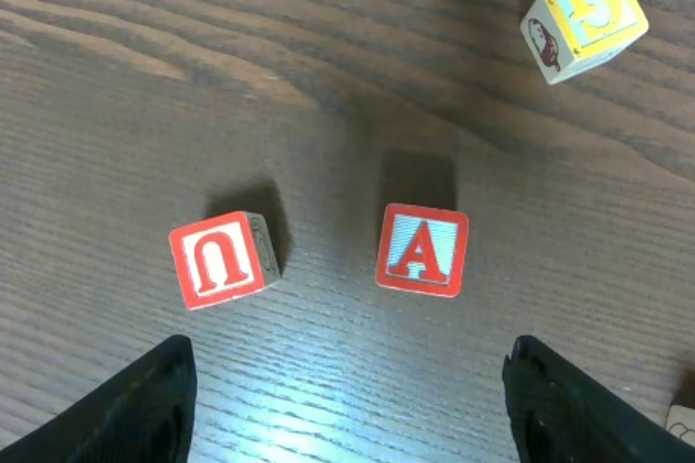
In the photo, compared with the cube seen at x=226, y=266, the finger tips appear lower.
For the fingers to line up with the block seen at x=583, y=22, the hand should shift 8.7 centimetres right.
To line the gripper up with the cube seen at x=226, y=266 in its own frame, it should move 4.3 centimetres left and 3.1 centimetres down.
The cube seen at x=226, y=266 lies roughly 9.4 centimetres from the fingertips.
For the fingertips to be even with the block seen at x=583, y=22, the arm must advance 11.7 centimetres.
